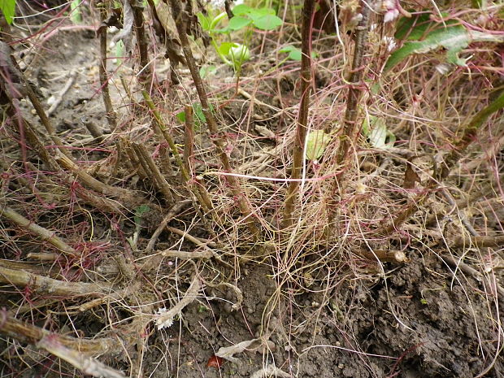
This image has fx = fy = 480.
Query: Can you tell if the thick brown stem at pixel (x=449, y=162) is closer to the camera than the plant stem at pixel (x=105, y=77)?
1. No
2. Yes
Result: 2
Query: What's the range from the camera to point (x=320, y=310)?
1. 21.2 inches
2. 14.1 inches
Result: 1
Query: distance camera point (x=2, y=232)
1. 40.0 inches
2. 145.5 inches
3. 76.3 inches
4. 21.0 inches
Result: 4
Query: I want to know how far point (x=145, y=241) is from the camera.
1. 12.8 inches
2. 22.3 inches
3. 38.7 inches
4. 7.4 inches
Result: 2
